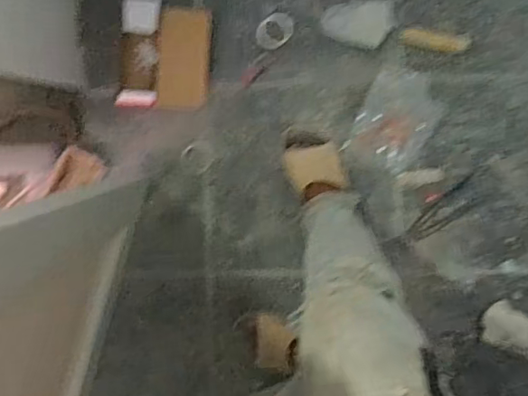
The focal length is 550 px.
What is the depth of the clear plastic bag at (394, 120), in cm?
104.1
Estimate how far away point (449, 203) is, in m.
1.016
